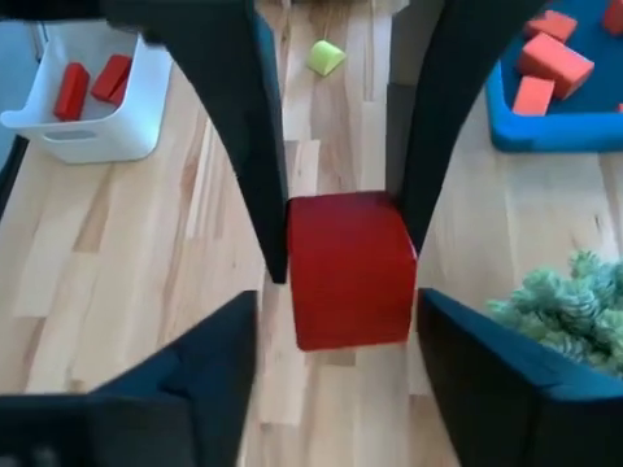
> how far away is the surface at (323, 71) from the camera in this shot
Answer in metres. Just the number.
0.478
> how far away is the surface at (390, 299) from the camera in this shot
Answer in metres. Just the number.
0.104
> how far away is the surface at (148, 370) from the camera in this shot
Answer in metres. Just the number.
0.065
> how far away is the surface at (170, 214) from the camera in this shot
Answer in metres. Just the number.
0.440
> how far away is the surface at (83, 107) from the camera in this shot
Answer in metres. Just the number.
0.509
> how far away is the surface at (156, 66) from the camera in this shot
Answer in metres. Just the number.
0.472
